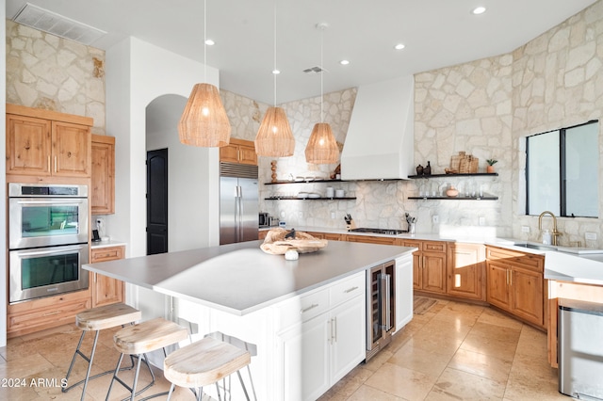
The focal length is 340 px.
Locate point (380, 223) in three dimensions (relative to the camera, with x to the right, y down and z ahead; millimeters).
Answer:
(1399, 411, 5992)

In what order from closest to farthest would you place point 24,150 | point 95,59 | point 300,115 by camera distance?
point 24,150
point 95,59
point 300,115

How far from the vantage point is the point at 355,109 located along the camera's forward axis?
19.6 feet

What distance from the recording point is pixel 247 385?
2094 millimetres

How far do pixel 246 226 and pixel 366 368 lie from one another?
3.37m

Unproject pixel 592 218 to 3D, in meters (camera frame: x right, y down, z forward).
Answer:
(3.12, 0.20, 3.61)

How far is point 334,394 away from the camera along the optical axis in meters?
2.47

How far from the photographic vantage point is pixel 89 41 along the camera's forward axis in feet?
14.3

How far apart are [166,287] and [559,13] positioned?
483 centimetres

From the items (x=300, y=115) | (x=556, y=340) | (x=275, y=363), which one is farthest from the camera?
(x=300, y=115)

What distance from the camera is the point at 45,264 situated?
360 cm

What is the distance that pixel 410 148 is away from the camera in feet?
18.1

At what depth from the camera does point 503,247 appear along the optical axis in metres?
4.15

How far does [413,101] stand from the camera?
18.3 feet

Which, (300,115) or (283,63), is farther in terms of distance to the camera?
(300,115)

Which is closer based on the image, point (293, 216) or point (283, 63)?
point (283, 63)

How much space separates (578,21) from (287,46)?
132 inches

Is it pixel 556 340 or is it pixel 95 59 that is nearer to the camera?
pixel 556 340

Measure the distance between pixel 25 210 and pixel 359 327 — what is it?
138 inches

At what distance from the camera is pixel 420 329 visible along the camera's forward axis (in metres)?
3.73

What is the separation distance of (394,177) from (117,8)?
4.15m

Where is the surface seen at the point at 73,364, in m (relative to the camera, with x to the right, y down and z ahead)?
(-1.83, 1.32, 2.70)

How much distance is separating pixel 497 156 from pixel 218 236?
4.38 meters
